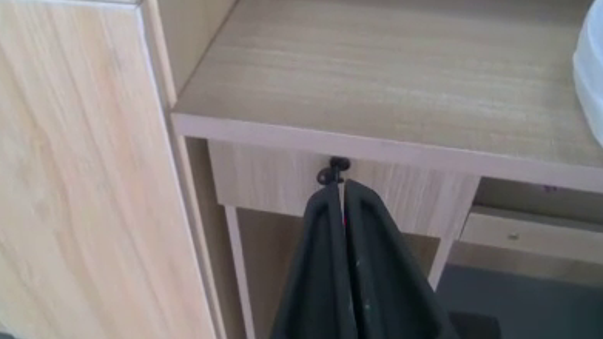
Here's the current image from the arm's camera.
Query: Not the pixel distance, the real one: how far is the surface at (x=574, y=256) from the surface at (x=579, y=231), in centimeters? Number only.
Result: 4.1
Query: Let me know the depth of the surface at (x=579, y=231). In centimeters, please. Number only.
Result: 51.6
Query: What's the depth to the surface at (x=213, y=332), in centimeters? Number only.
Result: 73.5
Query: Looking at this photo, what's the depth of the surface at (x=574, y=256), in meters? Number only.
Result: 0.542
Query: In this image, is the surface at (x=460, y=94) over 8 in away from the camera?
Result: Yes
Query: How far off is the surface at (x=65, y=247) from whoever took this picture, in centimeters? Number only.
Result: 64.3
